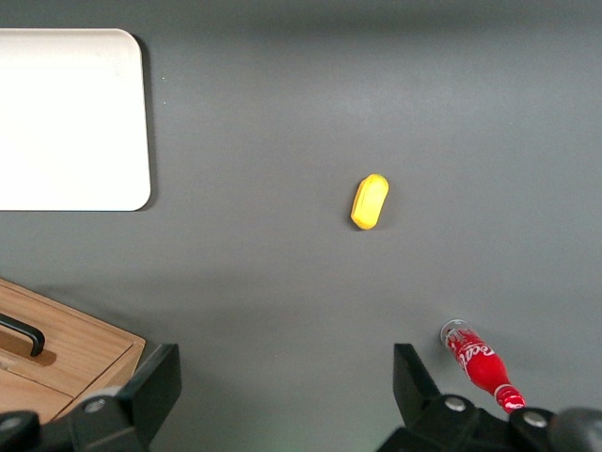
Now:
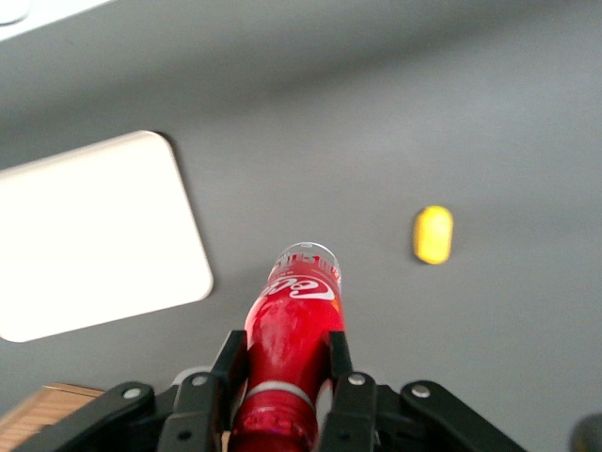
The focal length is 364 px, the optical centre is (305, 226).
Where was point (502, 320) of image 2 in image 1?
[414, 301]
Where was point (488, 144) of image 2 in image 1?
[439, 132]
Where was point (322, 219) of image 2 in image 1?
[271, 163]
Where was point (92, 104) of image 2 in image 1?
out of view
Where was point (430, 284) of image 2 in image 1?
[357, 251]
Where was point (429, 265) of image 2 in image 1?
[360, 231]
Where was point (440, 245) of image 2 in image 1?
[372, 211]
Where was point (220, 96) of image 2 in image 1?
[203, 17]
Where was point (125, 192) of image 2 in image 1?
[85, 85]
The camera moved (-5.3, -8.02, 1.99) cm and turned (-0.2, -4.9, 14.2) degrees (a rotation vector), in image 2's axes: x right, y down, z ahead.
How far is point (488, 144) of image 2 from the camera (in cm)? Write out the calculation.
In image 1: (439, 132)
Lens distortion: small
With the camera's turn undone = (439, 132) rotated by (0.2, 4.9, -14.2) degrees = (447, 93)
Parallax in y = 93 − 144 = -51 px
Pixels from centre = 93 − 226 = -133 px
Depth = (focal length × move down − pixels from centre × move ahead) / parallax = (364 × (-8.02) − (-133) × 1.99) / (-51) = (-2919.28 − (-264.67)) / (-51) = -2654.61 / (-51) = 52.1 cm
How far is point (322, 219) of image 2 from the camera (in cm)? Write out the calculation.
In image 1: (271, 163)
Lens distortion: small
With the camera's turn undone = (271, 163) rotated by (0.2, 4.9, -14.2) degrees = (287, 168)
Parallax in y = 168 − 219 = -51 px
Pixels from centre = 168 − 226 = -58 px
Depth = (focal length × move down − pixels from centre × move ahead) / parallax = (364 × (-8.02) − (-58) × 1.99) / (-51) = (-2919.28 − (-115.42)) / (-51) = -2803.86 / (-51) = 55.0 cm
